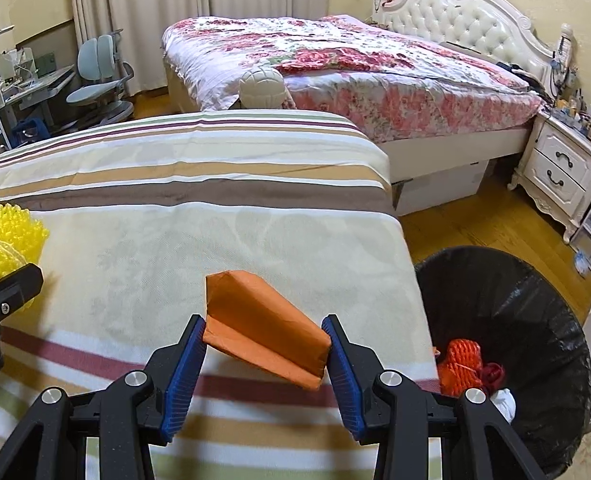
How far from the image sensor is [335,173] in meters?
0.241

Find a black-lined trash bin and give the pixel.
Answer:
(518, 304)

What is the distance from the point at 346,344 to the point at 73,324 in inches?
5.84

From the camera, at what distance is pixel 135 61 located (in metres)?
2.020

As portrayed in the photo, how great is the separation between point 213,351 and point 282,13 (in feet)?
10.413

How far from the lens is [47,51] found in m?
1.496

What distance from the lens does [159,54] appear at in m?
2.078

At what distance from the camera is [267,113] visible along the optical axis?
1.111ft

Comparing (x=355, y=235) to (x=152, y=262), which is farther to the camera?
(x=355, y=235)

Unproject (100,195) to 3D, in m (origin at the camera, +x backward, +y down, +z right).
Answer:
(-0.214, -0.041, -0.168)

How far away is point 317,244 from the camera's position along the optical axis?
0.184 metres

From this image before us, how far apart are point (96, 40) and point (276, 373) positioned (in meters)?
2.619

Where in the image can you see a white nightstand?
(566, 170)

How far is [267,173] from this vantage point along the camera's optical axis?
23.7 centimetres

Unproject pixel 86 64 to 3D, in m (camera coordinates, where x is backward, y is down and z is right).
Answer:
(-1.593, -1.432, -1.600)

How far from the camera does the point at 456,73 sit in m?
0.832

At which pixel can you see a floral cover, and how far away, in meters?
(360, 60), 0.660 meters

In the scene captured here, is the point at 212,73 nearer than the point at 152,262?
No

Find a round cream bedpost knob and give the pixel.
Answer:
(262,86)

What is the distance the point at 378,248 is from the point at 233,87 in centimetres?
52.3
